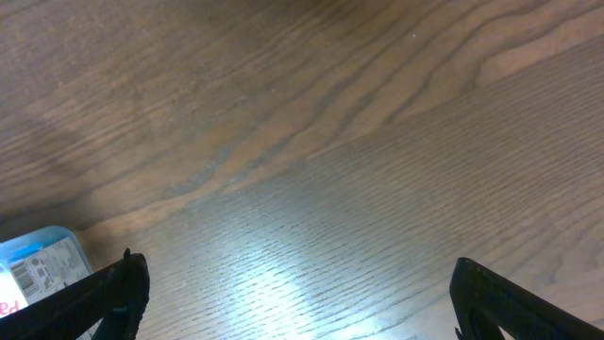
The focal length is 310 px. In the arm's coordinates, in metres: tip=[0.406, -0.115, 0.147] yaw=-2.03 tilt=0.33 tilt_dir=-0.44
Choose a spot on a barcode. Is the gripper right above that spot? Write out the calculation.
Barcode: at (25, 282)
Spot straight below the gripper: (301, 192)
Offset right in the picture ~ -0.187 m
Offset up in the picture ~ -0.056 m
Picture right, in the arm's axes = (cos(yaw), sin(yaw)) = (cos(-2.03), sin(-2.03)) = (-0.443, -0.896)
Picture up, in the arm's axes = (-sin(yaw), cos(yaw)) = (0.896, -0.443)
Move = offset right * picture right + offset up * picture up = -0.187 * (-0.443, -0.896) + (-0.056) * (0.896, -0.443) = (0.033, 0.192) m
New position = tip + move = (0.406, -0.115) + (0.033, 0.192) = (0.439, 0.077) m
Distance to move = sqrt(0.033**2 + 0.192**2) = 0.195 m
Lined up (within 0.02 m)? 0.195 >= 0.02, so no
